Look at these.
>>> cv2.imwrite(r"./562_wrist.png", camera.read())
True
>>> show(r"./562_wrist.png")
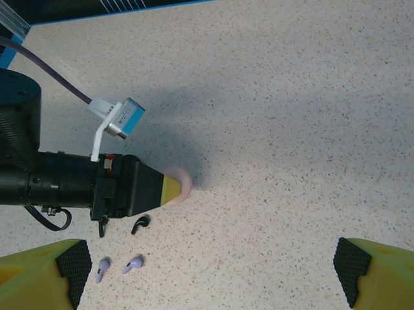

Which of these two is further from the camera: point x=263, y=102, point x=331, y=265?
Point x=263, y=102.
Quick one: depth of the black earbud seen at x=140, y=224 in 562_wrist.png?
~37.2 cm.
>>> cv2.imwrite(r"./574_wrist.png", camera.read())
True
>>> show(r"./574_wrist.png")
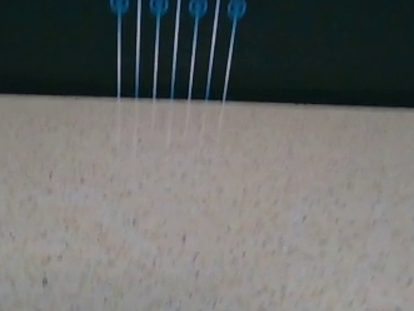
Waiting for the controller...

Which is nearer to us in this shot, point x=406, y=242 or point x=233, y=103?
Point x=406, y=242.
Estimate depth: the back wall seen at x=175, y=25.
~48.5 cm.
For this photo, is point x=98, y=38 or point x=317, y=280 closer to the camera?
Point x=317, y=280.
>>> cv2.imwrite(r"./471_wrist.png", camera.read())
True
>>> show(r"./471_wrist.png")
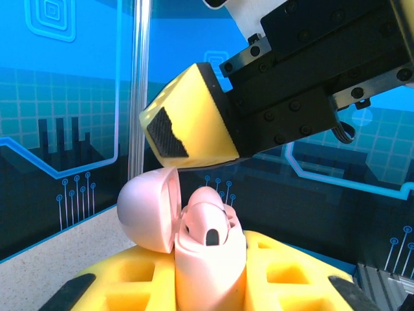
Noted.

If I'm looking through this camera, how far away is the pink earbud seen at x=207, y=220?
~6.5 cm.
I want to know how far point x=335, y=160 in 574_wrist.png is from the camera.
~43.2 cm.
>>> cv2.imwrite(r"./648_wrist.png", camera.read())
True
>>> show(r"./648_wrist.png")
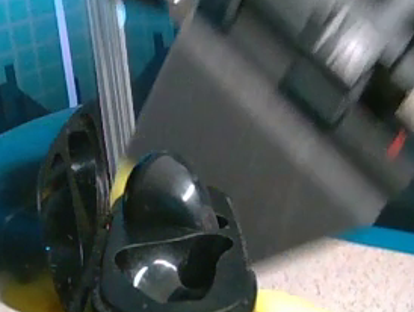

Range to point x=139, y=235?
~7.9 cm.
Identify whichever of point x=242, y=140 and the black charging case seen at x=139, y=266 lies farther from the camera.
Point x=242, y=140.
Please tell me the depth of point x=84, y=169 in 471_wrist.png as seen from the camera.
~71.7 cm.
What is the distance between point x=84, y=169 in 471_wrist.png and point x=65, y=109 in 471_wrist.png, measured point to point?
~18.0 cm.
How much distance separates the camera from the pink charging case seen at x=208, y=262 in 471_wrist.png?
~6.1 cm.
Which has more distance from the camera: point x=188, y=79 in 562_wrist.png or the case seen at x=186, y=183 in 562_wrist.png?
Point x=188, y=79 in 562_wrist.png.
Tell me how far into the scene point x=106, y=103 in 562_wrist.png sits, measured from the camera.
~28.0 cm.
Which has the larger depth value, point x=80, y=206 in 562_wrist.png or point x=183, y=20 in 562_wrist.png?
Point x=183, y=20 in 562_wrist.png.
